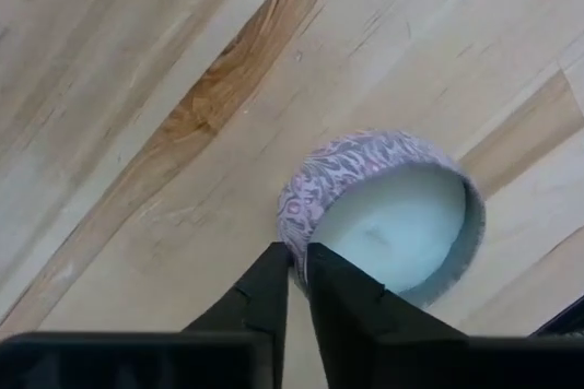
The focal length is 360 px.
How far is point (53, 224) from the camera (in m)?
0.12
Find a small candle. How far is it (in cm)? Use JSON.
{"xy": [392, 224], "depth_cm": 10.2}
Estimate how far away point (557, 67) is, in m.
0.13
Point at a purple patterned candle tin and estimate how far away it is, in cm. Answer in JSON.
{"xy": [376, 163], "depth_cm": 9.5}
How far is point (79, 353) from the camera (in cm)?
3.5
